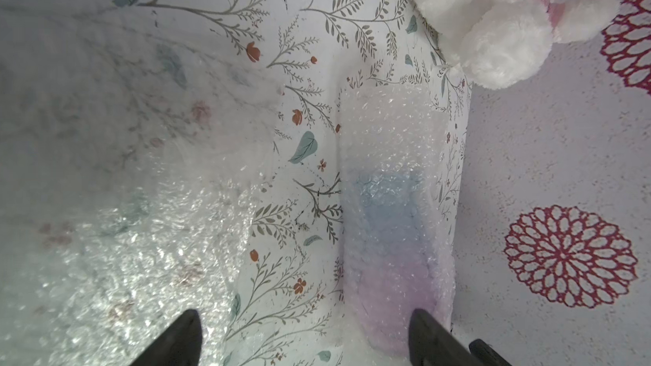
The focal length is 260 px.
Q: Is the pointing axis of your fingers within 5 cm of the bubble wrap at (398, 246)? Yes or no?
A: No
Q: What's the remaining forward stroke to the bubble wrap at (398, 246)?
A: 12.3 cm
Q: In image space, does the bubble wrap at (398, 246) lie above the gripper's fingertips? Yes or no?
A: Yes
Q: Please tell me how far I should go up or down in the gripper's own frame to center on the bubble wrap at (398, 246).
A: 7.6 cm down
